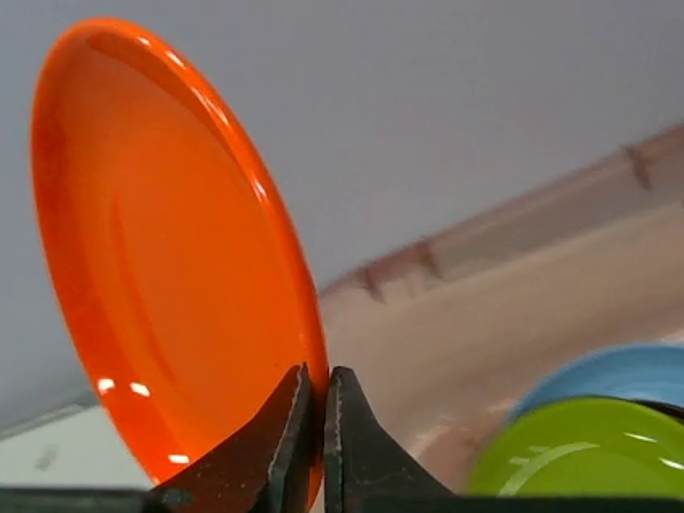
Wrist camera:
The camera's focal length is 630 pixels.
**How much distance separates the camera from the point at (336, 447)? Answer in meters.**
Approximately 0.094 m

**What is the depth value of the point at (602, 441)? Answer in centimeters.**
Approximately 34.9 cm

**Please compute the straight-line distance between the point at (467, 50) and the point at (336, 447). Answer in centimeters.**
Approximately 41.7 cm

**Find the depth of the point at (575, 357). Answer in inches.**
Approximately 18.6 in

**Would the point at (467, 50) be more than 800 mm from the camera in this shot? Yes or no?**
No

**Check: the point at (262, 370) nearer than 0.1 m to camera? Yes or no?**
No

